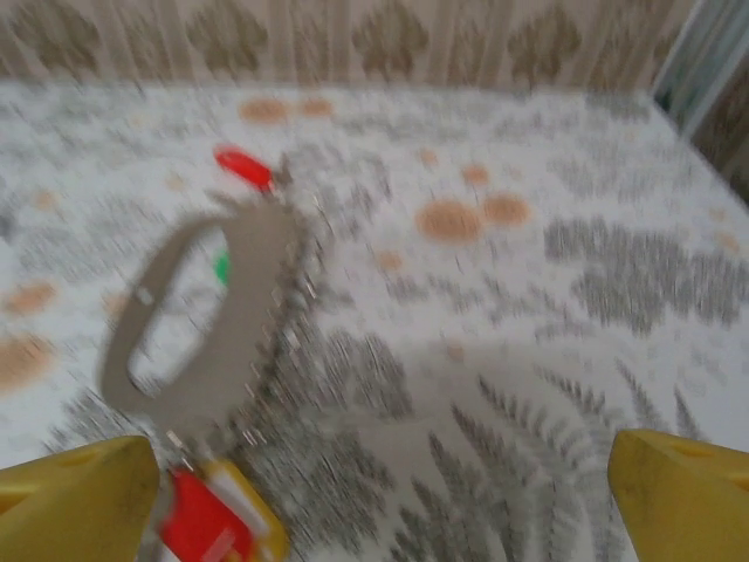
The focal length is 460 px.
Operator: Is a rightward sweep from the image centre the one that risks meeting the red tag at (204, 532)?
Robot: No
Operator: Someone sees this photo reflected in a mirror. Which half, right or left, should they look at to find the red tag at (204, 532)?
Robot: Right
